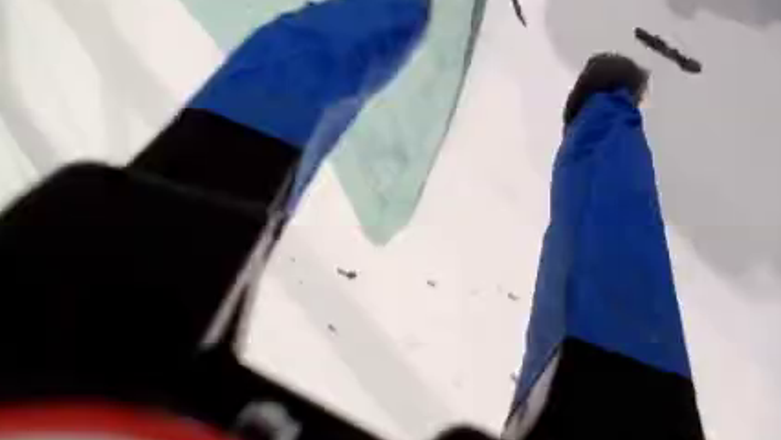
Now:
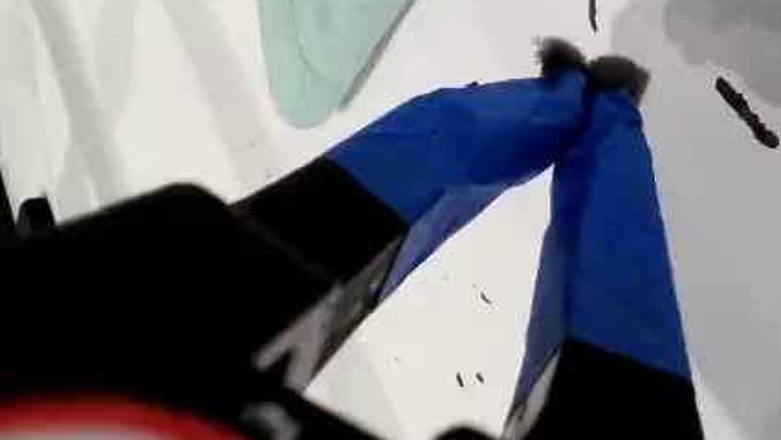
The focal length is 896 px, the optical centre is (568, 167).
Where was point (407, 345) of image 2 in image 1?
[458, 364]
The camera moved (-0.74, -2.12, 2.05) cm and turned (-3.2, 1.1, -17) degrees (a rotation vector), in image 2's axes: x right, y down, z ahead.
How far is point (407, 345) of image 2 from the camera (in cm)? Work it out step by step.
Same point in image 1: (458, 364)
Lens distortion: small
With the camera's turn undone = (458, 364) rotated by (3.2, -1.1, 17) degrees = (397, 271)
Shift in y = 271 - 345 = -74 px
Pixels from centre = 271 - 167 = 104 px
Depth = (focal length * move down - pixels from centre * move ahead) / shift = (896 * (-2.12) - 104 * 2.05) / (-74) = (-1899.52 - 213.2) / (-74) = -2112.72 / (-74) = 28.6 cm
